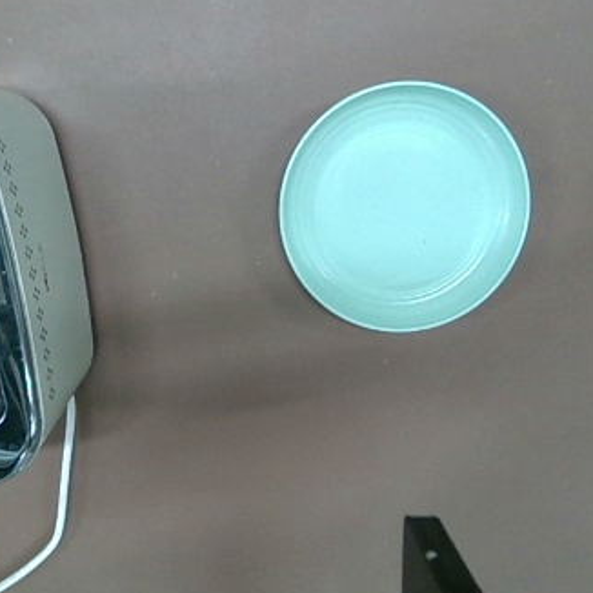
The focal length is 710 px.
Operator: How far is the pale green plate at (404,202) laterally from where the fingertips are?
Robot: 14.1 centimeters to the right
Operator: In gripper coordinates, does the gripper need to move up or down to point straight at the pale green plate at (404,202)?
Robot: up
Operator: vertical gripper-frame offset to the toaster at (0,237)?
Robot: 5.6 centimeters up
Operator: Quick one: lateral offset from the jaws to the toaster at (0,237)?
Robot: 12.9 centimeters to the left
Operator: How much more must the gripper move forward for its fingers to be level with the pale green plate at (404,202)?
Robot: around 41.6 centimeters
